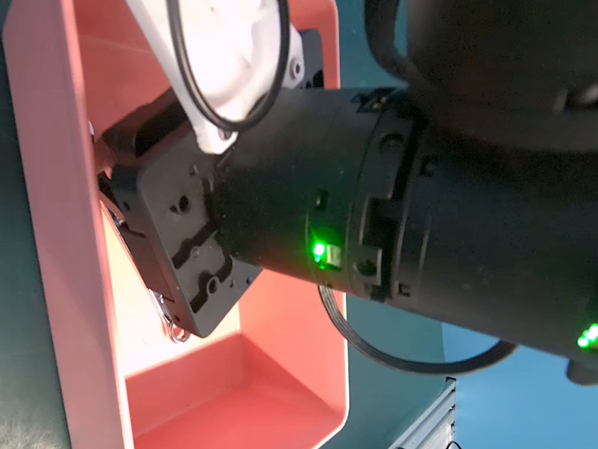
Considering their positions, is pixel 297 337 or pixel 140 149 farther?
pixel 297 337

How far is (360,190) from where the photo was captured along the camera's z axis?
4.27 inches

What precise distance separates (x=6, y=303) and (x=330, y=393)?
0.635 ft

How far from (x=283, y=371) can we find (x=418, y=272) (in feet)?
0.606

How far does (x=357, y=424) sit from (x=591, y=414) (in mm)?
360

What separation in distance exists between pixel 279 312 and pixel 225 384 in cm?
6.7

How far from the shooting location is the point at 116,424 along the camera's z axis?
4.83 inches

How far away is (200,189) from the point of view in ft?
0.408

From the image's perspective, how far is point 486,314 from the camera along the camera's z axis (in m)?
0.105

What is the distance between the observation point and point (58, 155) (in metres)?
0.126

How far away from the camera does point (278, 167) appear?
4.72 inches

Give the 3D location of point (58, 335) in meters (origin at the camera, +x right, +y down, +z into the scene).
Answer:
(-0.113, 0.049, 0.161)

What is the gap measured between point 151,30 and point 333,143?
0.055 m

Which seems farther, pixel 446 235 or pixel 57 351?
pixel 57 351

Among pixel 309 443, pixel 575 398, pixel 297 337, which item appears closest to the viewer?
pixel 309 443

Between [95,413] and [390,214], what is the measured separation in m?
0.131

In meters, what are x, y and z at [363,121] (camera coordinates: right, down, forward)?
(0.016, -0.025, 0.115)

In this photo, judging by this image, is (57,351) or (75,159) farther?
(57,351)

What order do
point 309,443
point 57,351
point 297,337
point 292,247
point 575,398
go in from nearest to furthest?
point 292,247 < point 57,351 < point 309,443 < point 297,337 < point 575,398

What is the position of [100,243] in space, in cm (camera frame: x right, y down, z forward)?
(-6.2, 0.6, 11.2)

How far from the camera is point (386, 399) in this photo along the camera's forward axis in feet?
1.617

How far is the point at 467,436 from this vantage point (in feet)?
2.250

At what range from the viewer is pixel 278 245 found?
12.2 cm
